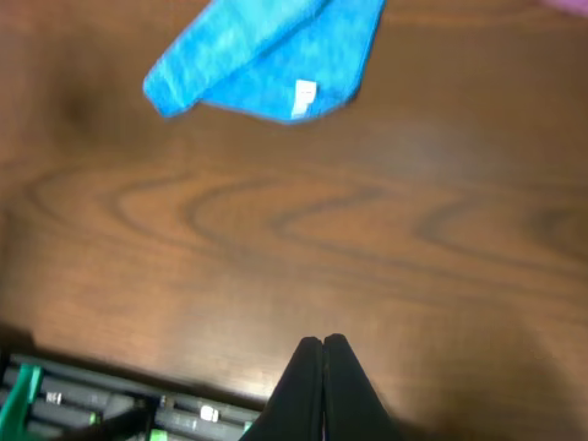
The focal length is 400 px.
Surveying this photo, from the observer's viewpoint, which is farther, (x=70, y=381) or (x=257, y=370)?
(x=70, y=381)

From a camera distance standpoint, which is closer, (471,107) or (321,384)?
(321,384)

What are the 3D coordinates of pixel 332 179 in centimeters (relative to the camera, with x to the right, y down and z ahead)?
(3.8, -4.0, 38.2)

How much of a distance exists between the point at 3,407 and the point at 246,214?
0.941 ft

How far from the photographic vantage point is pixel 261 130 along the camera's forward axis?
0.415 metres

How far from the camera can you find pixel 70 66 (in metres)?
0.508

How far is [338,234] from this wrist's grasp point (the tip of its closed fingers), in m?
0.275

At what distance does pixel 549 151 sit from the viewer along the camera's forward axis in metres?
0.335

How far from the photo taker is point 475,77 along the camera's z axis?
36.9 centimetres

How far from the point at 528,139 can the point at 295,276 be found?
24.4cm

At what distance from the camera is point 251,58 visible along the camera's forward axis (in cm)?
43.7

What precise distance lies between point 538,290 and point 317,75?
0.289m

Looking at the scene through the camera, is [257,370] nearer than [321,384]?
No

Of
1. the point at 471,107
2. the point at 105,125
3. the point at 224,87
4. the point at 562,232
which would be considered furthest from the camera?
the point at 105,125

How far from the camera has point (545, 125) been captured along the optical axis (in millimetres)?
341

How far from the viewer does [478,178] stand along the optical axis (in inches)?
13.61

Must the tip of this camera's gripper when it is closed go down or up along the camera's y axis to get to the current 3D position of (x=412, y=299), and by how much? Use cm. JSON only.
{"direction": "down", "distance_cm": 3.3}

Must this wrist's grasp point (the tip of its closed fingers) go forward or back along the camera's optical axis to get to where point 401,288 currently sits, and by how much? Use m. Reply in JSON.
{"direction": "forward", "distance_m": 0.246}

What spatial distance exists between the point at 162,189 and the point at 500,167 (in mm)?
334

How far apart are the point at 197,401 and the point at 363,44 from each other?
1.233 feet

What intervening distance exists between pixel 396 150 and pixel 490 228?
11.1 cm

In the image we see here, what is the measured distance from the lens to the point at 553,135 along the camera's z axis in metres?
0.337

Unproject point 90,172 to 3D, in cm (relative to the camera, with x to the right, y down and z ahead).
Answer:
(-22.9, -5.5, 45.9)

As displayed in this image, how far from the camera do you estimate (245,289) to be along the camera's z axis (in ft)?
1.239

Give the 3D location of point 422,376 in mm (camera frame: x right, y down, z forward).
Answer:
(105, 128, 319)

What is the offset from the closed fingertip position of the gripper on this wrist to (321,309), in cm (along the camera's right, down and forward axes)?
(2.0, 4.5, 25.9)

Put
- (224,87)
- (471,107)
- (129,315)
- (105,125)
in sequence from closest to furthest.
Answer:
1. (471,107)
2. (129,315)
3. (224,87)
4. (105,125)
